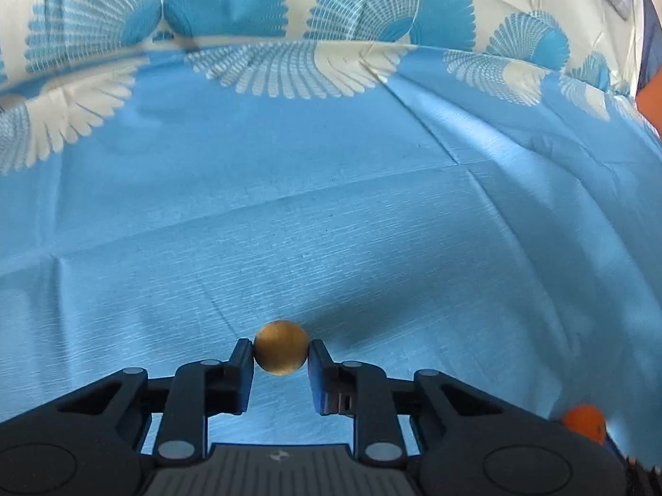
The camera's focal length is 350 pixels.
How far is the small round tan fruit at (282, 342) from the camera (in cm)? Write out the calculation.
Actual span ≈ 2.3 cm
Endpoints: (282, 320), (282, 375)
Apparent span = 375 - 320 = 55 px
Distance = focal length × actual span / apparent span = 350 × 2.3 / 55 = 14.6 cm
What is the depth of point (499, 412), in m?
0.069
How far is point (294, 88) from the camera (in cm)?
30.4
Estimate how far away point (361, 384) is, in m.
0.090
